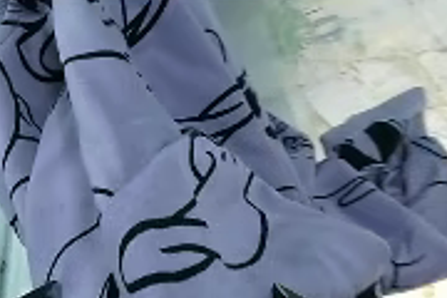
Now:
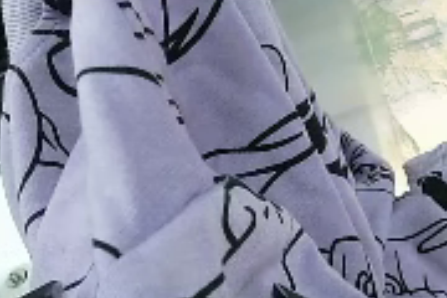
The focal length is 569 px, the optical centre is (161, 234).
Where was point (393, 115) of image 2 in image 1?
[308, 102]
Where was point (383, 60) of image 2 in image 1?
[295, 54]
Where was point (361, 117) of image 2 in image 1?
[281, 104]
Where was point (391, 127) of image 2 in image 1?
[306, 112]
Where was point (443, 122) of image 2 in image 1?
[349, 107]
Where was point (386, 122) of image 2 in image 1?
[302, 108]
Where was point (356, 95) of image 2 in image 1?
[275, 84]
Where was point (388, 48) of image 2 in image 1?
[299, 42]
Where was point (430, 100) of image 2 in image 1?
[337, 88]
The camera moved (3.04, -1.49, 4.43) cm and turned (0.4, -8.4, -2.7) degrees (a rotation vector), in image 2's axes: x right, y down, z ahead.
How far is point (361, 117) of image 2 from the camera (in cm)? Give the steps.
Match in image 1: (281, 104)
Lens distortion: small
Corrected for the turn = (281, 104) rotated by (-0.4, 8.4, 2.7) degrees = (378, 111)
Shift in x = 378 - 361 = 17 px
Pixels from centre = 378 - 161 = 217 px
Depth = (focal length * move right - pixels from centre * move ahead) / shift = (569 * 3.04 - 217 * 4.43) / 17 = (1729.76 - 961.31) / 17 = 768.45 / 17 = 45.2 cm
